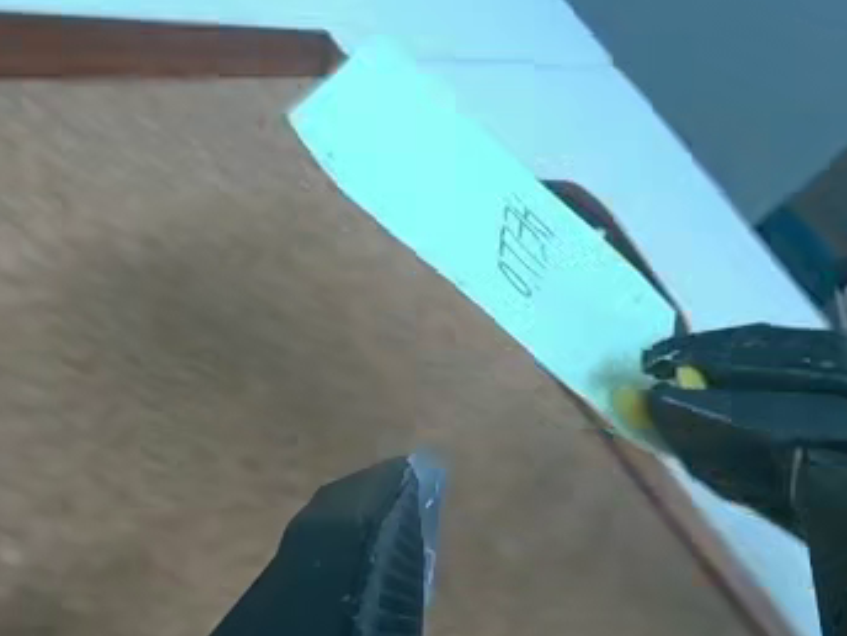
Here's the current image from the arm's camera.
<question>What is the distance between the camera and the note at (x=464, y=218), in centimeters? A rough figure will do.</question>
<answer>16cm.</answer>
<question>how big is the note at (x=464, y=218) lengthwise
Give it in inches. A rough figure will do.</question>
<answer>3in, roughly.</answer>
